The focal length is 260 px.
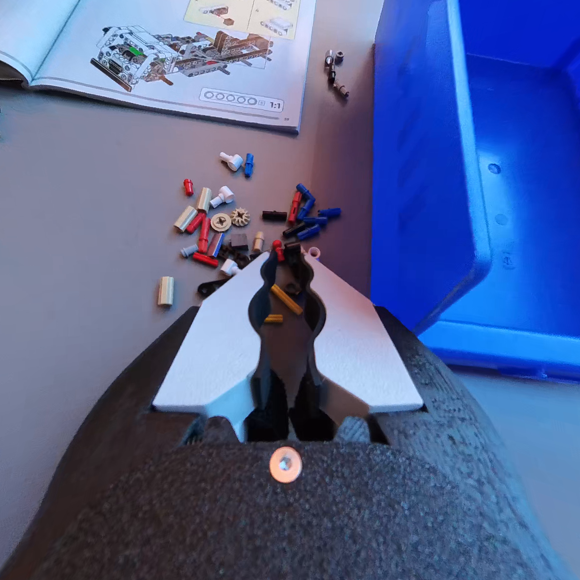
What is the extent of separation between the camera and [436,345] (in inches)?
4.18

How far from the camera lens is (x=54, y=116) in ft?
0.598

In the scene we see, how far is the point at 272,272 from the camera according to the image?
0.130 meters

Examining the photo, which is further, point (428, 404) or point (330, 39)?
point (330, 39)

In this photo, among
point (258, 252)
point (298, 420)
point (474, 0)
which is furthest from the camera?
point (474, 0)

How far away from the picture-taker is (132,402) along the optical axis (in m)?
0.065

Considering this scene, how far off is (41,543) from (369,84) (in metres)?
0.296

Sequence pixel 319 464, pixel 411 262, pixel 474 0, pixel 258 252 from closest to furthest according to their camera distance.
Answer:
pixel 319 464
pixel 411 262
pixel 258 252
pixel 474 0

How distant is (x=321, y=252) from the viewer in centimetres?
17.0

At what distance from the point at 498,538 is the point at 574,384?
0.597 ft

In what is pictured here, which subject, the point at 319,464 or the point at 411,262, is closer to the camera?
the point at 319,464

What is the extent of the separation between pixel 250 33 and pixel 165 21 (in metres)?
0.070

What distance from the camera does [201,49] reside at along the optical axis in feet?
0.687

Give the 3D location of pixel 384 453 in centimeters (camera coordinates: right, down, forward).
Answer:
(1.8, 3.2, 5.2)

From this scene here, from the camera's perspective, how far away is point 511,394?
15.4 cm

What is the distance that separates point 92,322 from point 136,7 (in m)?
0.265

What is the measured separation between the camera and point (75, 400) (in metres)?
0.135

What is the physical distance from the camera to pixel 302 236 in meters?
0.168

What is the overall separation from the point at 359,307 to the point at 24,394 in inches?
6.65

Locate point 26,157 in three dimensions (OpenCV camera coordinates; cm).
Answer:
(-17.2, -8.7, 17.1)

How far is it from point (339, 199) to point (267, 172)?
0.054m

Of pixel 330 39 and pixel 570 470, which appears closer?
pixel 570 470

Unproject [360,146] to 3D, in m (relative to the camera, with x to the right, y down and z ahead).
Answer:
(0.054, -0.110, 0.198)
